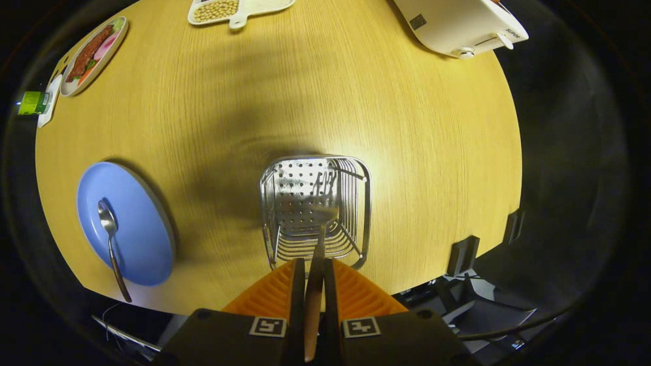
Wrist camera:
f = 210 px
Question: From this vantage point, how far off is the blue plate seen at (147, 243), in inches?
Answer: 8.3 inches

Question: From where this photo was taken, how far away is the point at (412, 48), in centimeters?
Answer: 23.0 centimeters

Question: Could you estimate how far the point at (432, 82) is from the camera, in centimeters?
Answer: 24.4 centimeters

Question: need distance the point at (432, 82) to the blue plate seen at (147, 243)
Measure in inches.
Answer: 18.9 inches

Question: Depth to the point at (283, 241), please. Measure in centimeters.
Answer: 23.9 centimeters

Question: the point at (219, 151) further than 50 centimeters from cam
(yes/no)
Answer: No

